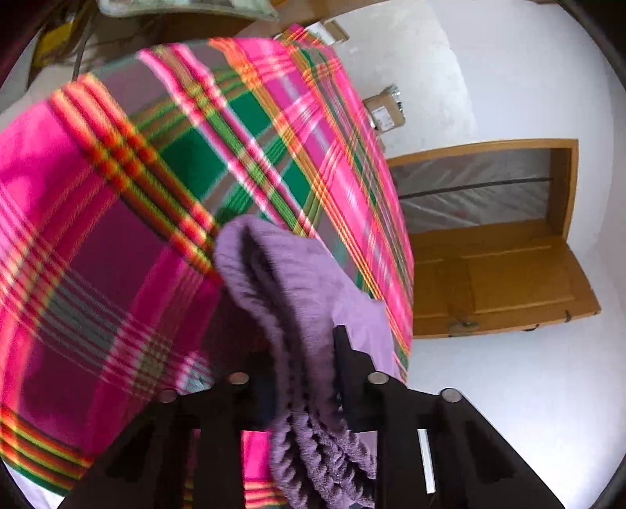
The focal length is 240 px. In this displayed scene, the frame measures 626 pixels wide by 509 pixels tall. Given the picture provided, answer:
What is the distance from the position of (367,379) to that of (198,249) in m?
0.103

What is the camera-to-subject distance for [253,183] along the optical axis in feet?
0.525

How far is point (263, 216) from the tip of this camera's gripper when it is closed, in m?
0.088

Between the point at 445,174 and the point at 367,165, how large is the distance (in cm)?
150.3

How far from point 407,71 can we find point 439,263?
1319 millimetres

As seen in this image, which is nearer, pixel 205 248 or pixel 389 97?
pixel 205 248

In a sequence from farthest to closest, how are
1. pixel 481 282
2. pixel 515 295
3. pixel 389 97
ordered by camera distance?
1. pixel 481 282
2. pixel 515 295
3. pixel 389 97

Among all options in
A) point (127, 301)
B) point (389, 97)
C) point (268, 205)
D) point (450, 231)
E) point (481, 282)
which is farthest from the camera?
point (450, 231)

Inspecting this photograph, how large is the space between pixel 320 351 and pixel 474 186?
199.5cm

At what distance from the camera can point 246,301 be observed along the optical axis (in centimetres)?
11.1

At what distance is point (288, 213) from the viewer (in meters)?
0.194

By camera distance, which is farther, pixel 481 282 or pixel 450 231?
pixel 450 231

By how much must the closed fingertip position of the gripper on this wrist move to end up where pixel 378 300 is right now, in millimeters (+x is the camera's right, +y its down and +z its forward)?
(92, 9, 190)

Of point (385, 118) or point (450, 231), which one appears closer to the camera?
point (385, 118)

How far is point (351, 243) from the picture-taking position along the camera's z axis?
30.6cm

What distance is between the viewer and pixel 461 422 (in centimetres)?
4.8

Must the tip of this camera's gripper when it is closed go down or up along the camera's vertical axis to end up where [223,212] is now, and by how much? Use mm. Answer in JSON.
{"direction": "up", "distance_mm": 69}

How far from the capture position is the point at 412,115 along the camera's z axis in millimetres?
1079

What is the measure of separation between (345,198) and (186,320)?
252 mm

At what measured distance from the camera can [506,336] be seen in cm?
113.6

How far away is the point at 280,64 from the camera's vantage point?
198mm

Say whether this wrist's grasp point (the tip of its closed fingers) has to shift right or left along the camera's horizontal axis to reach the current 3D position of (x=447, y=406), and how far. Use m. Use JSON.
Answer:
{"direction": "right", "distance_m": 0.041}

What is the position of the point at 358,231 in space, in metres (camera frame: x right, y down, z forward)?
(0.066, -0.053, 0.334)

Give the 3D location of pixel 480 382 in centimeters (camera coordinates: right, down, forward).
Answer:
(100.5, 67.8, 105.8)

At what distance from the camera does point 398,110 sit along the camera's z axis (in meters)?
1.014

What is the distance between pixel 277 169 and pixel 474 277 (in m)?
1.637

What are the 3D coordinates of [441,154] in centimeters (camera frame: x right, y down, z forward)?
(78.6, -68.9, 118.8)
